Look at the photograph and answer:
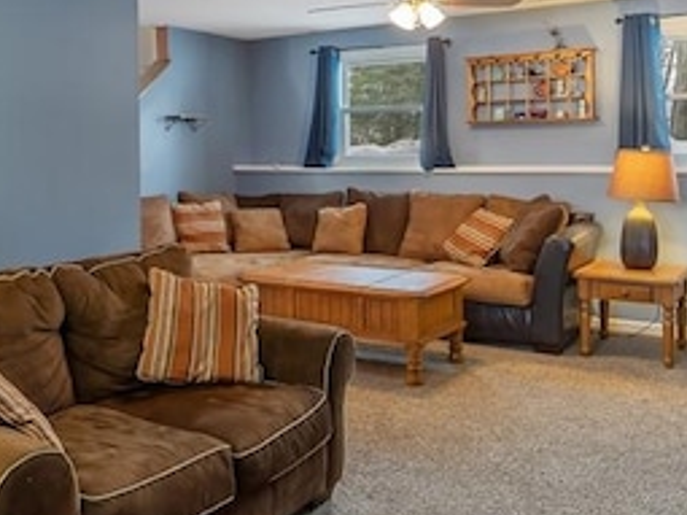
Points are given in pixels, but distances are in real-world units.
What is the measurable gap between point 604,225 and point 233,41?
350cm

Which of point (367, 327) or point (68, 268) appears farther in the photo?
point (367, 327)

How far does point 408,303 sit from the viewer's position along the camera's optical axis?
179 inches

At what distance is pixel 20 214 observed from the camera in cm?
319

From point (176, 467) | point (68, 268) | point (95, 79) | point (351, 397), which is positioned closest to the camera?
point (176, 467)

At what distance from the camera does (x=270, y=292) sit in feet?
16.8

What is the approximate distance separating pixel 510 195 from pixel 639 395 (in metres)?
2.16

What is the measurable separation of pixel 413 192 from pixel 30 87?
3.74 m

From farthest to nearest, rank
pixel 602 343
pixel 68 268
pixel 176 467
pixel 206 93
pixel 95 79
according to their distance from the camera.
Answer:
pixel 206 93 → pixel 602 343 → pixel 95 79 → pixel 68 268 → pixel 176 467

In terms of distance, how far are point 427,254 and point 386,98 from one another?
1.68m

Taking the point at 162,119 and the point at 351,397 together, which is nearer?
the point at 351,397

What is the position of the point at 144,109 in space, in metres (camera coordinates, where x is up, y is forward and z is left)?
(1.20, 6.38, 1.62)

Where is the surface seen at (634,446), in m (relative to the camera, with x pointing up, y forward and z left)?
(-0.79, 3.80, -1.22)

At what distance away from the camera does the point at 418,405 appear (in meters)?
4.25

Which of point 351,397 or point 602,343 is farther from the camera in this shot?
point 602,343

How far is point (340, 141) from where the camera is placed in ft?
23.6

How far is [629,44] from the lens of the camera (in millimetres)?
5717

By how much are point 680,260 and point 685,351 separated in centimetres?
66

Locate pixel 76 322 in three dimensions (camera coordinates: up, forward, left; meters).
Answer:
(-0.22, 2.75, 0.92)

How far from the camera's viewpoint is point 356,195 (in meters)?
6.55

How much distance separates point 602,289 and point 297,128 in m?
3.12

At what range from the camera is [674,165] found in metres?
5.76

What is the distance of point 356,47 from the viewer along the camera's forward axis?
689cm
